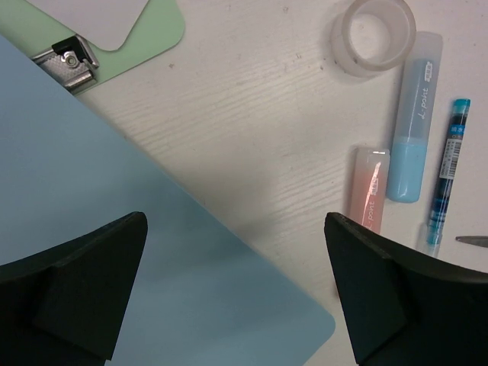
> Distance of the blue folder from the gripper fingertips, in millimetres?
90
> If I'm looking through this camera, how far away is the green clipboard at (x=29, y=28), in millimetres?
176
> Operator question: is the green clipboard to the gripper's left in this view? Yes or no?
Yes
